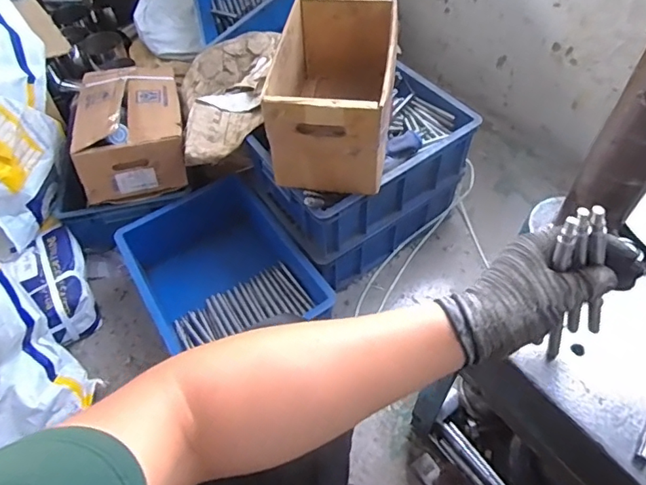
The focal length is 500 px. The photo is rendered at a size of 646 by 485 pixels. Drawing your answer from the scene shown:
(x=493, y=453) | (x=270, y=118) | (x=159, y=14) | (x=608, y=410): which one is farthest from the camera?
(x=159, y=14)

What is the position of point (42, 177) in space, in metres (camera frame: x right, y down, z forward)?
(-0.593, -0.138, 1.017)

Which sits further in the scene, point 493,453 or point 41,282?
point 41,282

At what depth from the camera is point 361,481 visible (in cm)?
89.8

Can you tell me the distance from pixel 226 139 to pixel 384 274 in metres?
0.446

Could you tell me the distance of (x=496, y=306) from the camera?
0.415 m

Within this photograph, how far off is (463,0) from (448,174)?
529 millimetres

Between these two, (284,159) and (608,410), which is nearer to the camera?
(608,410)

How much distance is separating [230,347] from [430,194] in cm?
72.1

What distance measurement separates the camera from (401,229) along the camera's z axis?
1.074m

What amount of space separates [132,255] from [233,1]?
2.673 ft

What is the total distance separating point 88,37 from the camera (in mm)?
1422

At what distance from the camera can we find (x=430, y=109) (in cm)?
103.2

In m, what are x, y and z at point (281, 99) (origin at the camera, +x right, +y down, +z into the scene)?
(-0.063, -0.215, 0.720)

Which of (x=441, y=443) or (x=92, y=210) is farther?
(x=92, y=210)

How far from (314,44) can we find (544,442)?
2.495 ft

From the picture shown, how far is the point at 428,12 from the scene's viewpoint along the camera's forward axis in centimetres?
133.1

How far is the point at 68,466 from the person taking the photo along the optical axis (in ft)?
0.969

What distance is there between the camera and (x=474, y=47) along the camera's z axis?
4.258 ft

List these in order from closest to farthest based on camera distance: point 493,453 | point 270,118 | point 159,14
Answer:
point 270,118
point 493,453
point 159,14

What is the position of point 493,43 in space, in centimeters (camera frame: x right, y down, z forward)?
(43.8, -51.7, 124.7)

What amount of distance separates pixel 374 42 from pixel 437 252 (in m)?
0.484

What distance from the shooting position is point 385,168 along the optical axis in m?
0.895
